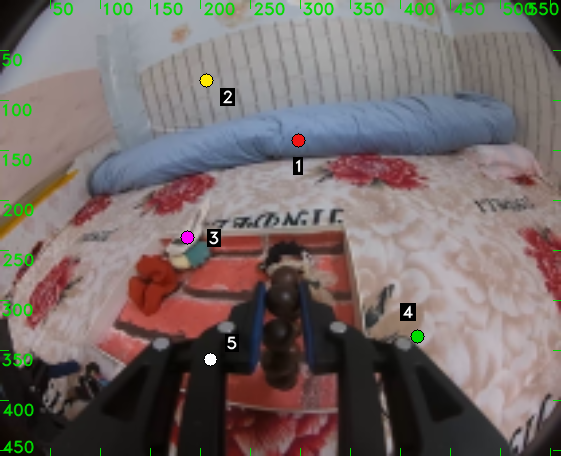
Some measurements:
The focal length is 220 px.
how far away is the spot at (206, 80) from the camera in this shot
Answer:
87.4 centimetres
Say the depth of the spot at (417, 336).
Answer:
17.2 centimetres
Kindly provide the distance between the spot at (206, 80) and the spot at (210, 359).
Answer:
121.2 centimetres
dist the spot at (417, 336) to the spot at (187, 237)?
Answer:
34.0 centimetres
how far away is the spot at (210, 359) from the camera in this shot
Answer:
5.9 centimetres
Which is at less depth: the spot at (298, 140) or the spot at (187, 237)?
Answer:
The spot at (187, 237)
